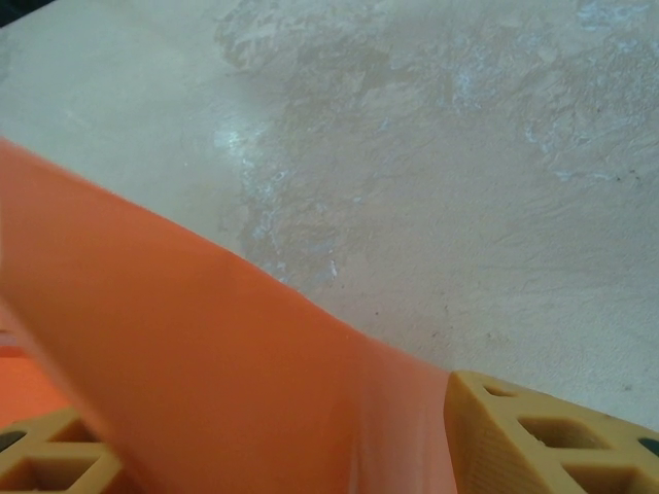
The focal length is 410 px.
1. How far is it from the spot at (x=628, y=337) over to the spot at (x=605, y=296)? Report lengths in centimetres.
2.0 centimeters.
2. Please report the distance between the lens and the spot at (x=331, y=19). Report lengths in centimetres.
30.4 centimeters.
3. Along the viewing direction, how far away is the table located at (x=463, y=153)? Report lengths in centimetres.
23.7 centimeters.
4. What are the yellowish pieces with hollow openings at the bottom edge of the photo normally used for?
Gripping and holding objects
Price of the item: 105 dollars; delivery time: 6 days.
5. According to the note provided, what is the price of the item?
105 dollars
6. how far is it the spot at (x=559, y=126) to the table located at (x=463, y=153)
Report lengths in centimetres.
5.1 centimeters.
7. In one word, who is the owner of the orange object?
Unknown
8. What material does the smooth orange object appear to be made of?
It appears to be made of plastic.
